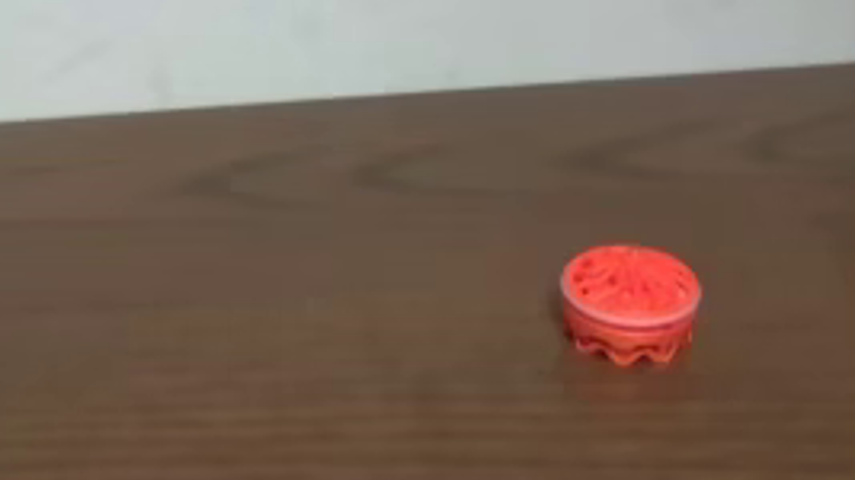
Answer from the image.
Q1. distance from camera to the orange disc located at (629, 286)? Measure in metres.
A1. Approximately 0.391 m.

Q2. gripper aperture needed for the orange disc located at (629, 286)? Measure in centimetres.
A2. It measures about 4.8 cm.

